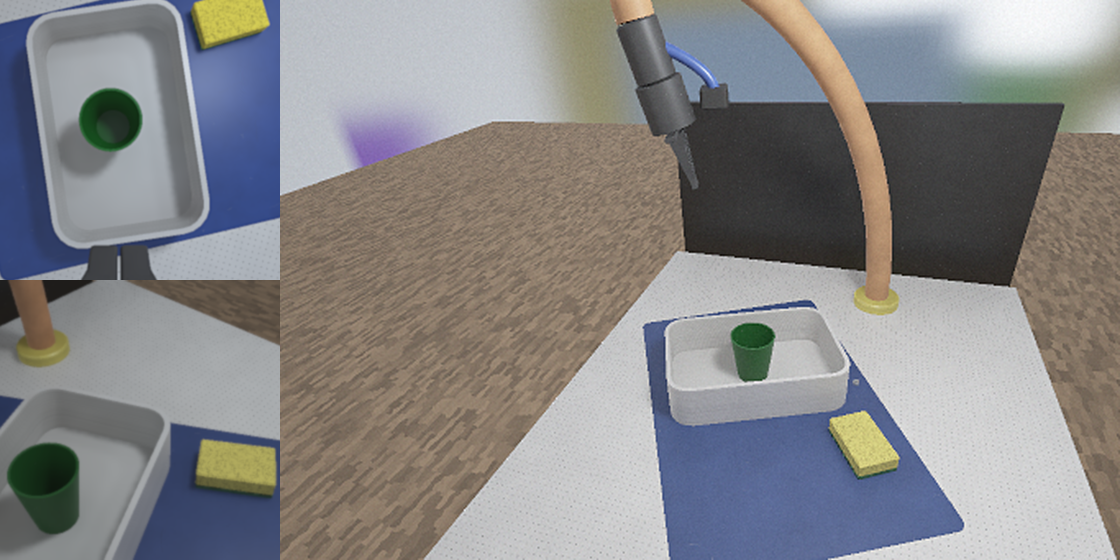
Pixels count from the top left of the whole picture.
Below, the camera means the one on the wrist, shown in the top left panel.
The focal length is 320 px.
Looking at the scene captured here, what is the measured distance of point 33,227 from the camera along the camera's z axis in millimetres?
445

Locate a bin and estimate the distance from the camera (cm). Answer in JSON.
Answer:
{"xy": [166, 145], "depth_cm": 45.9}

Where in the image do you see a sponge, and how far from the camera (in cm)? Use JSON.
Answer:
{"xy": [229, 17], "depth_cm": 45.0}

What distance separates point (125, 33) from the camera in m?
0.466

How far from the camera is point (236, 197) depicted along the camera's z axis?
1.520ft

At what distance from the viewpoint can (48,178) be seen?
0.378 m

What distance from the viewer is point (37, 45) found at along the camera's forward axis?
1.341 ft

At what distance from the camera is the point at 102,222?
44.8cm

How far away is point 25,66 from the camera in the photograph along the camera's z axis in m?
0.459

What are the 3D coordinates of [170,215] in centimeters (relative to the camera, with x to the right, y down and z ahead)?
(4.3, 10.9, 45.4)

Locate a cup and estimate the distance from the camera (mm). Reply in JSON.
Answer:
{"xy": [110, 120], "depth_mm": 453}

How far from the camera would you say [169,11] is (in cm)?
40.4

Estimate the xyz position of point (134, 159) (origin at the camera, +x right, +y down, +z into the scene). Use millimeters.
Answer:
(-8, 29, 456)
